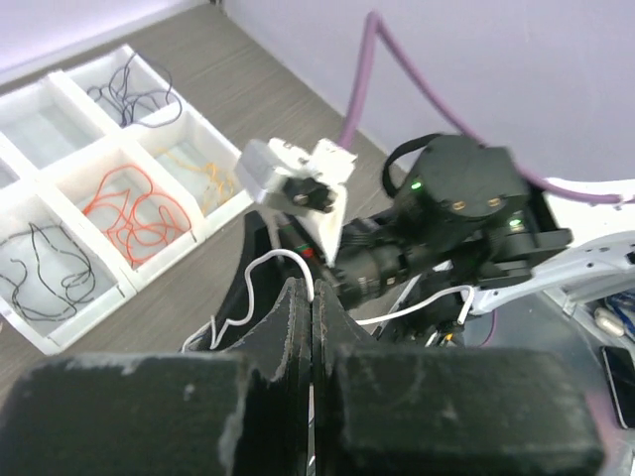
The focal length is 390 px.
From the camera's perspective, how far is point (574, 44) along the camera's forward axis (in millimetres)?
545

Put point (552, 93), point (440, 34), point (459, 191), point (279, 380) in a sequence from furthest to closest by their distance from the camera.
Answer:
point (440, 34), point (552, 93), point (459, 191), point (279, 380)

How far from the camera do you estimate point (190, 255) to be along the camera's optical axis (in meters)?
0.59

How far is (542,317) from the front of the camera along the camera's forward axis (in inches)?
30.01

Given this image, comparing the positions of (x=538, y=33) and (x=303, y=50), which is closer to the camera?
(x=538, y=33)

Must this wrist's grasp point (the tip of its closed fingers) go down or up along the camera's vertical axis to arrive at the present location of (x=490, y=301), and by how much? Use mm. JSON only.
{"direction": "down", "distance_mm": 62}

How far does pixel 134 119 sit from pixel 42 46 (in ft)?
0.66

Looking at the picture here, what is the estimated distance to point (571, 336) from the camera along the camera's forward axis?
0.77 m

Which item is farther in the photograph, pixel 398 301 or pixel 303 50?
pixel 303 50

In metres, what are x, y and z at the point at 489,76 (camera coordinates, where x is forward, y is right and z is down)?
(0.636, 0.282, -0.269)

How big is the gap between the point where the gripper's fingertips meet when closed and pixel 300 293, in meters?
0.02

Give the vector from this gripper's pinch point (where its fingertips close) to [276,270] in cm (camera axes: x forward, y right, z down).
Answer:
(13.4, -2.7, 0.4)

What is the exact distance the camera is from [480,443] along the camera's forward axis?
30 millimetres

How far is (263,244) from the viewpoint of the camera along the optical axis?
0.892 feet

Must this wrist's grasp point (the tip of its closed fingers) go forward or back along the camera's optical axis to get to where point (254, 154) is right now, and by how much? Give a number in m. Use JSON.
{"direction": "forward", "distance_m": 0.066}

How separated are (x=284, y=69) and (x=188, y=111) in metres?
0.30

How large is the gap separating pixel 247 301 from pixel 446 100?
0.59m

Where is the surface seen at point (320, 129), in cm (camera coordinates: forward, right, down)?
(78.6, 0.5, -22.3)

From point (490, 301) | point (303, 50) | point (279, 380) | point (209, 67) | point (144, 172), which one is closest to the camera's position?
point (279, 380)

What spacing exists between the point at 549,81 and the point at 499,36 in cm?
10.4

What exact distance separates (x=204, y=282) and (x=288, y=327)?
51.3 centimetres

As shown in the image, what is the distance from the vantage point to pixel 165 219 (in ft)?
1.94

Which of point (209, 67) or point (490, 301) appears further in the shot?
point (209, 67)

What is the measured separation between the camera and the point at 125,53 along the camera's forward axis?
61.6cm

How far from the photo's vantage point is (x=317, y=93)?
826 mm

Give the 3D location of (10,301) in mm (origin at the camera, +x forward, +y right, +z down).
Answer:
(475, -381, 76)

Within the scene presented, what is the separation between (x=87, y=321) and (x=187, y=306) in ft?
0.41
